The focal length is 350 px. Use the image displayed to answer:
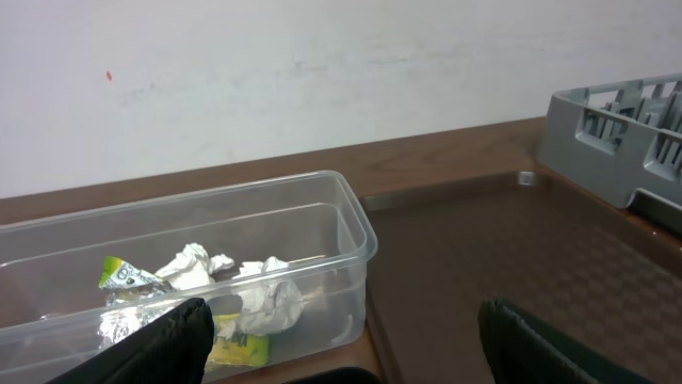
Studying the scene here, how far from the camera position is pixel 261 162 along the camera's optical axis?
1.977 ft

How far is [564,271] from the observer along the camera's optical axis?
32.9 centimetres

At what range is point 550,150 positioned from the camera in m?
0.50

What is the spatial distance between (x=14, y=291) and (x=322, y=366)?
28.1 cm

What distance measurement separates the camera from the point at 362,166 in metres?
0.56

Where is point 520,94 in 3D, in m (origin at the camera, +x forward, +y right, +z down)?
(0.665, 0.342, -0.191)

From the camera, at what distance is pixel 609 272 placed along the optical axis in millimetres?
323

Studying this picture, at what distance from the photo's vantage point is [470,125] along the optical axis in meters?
0.67

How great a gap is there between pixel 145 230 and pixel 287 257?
135 mm

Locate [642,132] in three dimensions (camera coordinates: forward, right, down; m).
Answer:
(0.368, 0.321, -0.065)

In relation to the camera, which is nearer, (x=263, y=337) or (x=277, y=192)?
(x=263, y=337)

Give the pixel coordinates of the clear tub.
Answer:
(357, 235)

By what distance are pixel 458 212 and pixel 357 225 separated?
0.21 meters

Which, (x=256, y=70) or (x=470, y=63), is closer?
(x=256, y=70)

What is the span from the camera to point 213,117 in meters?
0.57

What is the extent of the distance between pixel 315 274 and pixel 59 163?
557 millimetres

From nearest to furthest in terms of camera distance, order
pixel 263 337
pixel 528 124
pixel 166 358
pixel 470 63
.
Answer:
pixel 166 358 → pixel 263 337 → pixel 470 63 → pixel 528 124

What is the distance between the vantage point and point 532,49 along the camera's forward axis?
627mm
